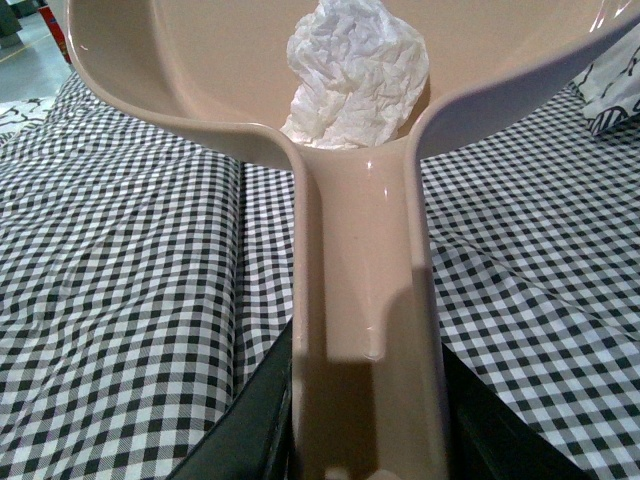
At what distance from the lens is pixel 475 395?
0.08 m

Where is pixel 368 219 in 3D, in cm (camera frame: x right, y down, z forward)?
(1.2, -0.6, 9.9)

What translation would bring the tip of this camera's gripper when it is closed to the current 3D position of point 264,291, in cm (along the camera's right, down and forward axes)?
(-8.0, 3.9, 42.1)

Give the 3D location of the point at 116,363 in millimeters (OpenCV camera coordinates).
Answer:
(-183, 107, 358)

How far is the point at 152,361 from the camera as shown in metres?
0.36

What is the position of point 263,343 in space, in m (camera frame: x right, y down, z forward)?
(-0.062, 0.110, 0.447)

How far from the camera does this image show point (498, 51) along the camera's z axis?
16.0cm

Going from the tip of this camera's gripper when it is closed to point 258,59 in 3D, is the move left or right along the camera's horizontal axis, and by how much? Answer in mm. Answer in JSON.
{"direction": "left", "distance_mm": 37}

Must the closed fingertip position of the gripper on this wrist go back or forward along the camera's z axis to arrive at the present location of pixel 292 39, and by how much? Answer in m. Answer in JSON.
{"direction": "forward", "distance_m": 0.067}

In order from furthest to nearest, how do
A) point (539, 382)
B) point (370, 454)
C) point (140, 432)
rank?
point (539, 382)
point (140, 432)
point (370, 454)

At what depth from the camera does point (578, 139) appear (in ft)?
2.29

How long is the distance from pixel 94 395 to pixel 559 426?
409 millimetres

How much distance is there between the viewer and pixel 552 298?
1.422 feet

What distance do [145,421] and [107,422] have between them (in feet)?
0.11

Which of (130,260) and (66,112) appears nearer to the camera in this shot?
(130,260)

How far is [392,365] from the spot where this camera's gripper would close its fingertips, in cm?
2.2

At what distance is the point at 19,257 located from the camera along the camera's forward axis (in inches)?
20.49

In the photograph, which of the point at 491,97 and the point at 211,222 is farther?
the point at 211,222

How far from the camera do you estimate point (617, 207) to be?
0.55 metres

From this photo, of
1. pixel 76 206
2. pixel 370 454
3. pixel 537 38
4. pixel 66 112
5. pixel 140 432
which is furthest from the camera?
pixel 66 112

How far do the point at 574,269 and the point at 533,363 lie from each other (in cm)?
15.3

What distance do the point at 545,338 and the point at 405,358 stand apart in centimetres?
40.8

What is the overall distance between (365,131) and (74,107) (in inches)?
44.55

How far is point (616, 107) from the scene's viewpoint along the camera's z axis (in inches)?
26.20

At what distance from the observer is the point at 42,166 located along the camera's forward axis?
2.496 feet

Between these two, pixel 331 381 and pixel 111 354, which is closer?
pixel 331 381
